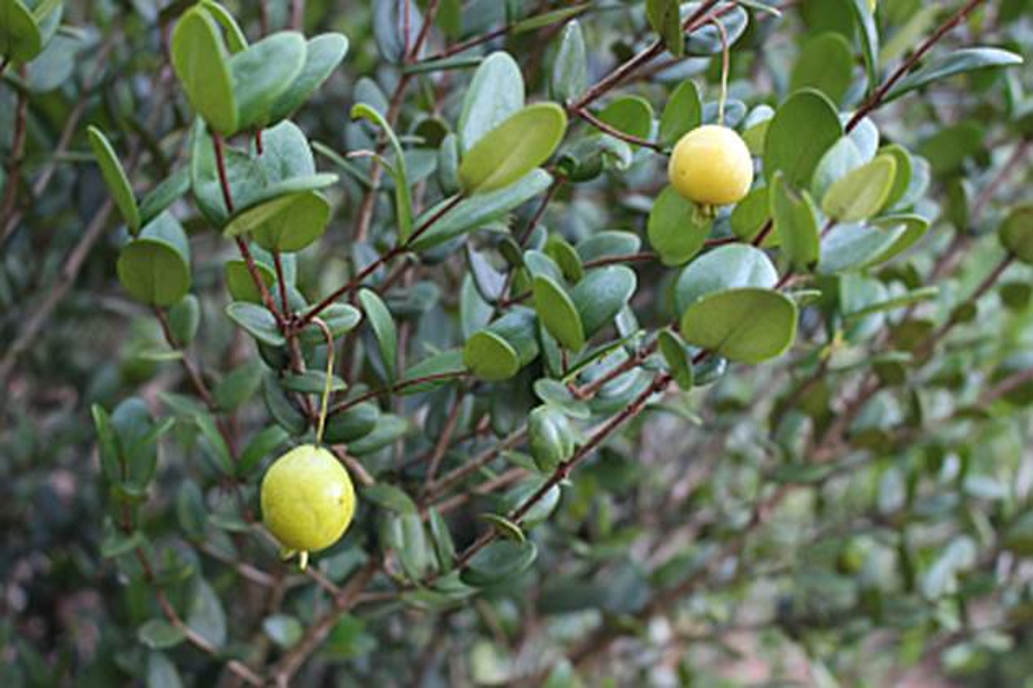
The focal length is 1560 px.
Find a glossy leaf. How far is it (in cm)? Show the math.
Position in the image: (204, 70)
Opposite edges: (186, 12), (227, 136)
Size in pixels = √((227 - 186)² + (136 - 12)²) = 131 px
Actual size ≈ 2.4 cm
Distance from the camera = focal length × actual size / size in pixels = 1560 × 2.4 / 131 = 28.6 cm
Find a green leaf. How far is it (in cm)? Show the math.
Position in the image: (480, 209)
Opposite edges: (410, 246), (550, 176)
Size in pixels = √((550 - 410)² + (246 - 176)²) = 157 px
Actual size ≈ 3.3 cm
Distance from the camera = focal length × actual size / size in pixels = 1560 × 3.3 / 157 = 32.8 cm
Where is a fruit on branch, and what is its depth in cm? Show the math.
Position in the image: (307, 499)
Opposite edges: (302, 564), (307, 445)
Size in pixels = √((307 - 302)² + (564 - 445)²) = 119 px
Actual size ≈ 2.5 cm
Distance from the camera = focal length × actual size / size in pixels = 1560 × 2.5 / 119 = 32.8 cm
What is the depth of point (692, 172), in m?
0.33
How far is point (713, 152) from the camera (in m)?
0.32
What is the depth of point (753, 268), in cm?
33.8
